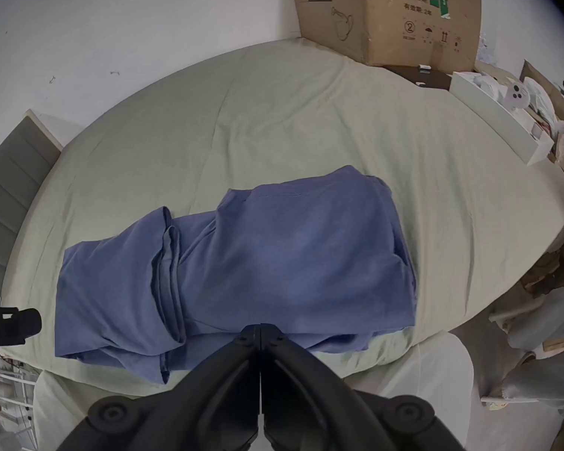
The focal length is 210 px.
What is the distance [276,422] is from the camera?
0.224ft

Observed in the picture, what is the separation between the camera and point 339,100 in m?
0.35

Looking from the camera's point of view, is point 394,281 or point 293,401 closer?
point 293,401

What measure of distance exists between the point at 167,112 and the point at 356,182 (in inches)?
20.48

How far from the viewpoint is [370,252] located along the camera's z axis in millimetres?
162

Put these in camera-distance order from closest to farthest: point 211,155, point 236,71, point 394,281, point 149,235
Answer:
point 394,281 → point 149,235 → point 211,155 → point 236,71

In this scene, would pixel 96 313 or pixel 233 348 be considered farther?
pixel 96 313

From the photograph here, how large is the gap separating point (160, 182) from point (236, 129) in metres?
0.15

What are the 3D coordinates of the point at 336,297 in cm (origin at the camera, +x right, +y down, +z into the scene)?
(4.2, 5.4, 15.2)

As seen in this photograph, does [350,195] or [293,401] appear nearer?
[293,401]

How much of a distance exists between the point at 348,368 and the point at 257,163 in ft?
0.85

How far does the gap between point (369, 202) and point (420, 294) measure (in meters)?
0.10

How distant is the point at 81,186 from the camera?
370mm

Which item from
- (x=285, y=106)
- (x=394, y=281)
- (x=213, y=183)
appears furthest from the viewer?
(x=285, y=106)

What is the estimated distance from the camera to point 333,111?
33.0 centimetres

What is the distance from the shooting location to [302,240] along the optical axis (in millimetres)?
175

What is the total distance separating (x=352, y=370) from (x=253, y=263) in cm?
12.8

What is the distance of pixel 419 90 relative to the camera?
0.37 m

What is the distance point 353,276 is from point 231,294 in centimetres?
9.9

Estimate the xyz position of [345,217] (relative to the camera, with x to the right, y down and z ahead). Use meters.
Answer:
(0.055, -0.007, 0.179)

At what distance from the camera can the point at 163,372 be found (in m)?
0.14

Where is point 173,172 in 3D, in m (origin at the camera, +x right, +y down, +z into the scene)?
(-0.172, -0.088, 0.304)

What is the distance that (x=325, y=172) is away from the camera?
0.836 ft
